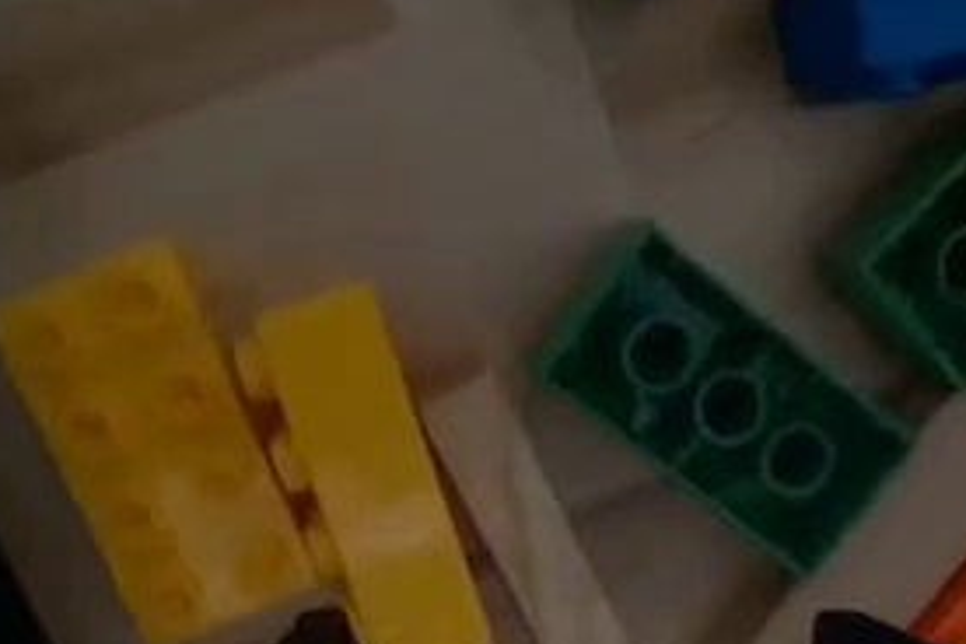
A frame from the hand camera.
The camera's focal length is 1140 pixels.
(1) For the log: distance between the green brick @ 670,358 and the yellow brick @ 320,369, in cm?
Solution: Around 5.9 centimeters
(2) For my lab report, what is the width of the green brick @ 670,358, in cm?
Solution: Around 3.0 centimeters
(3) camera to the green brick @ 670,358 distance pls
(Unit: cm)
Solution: Around 19.3 centimeters
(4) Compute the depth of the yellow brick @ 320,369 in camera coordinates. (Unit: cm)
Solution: Around 17.5 centimeters
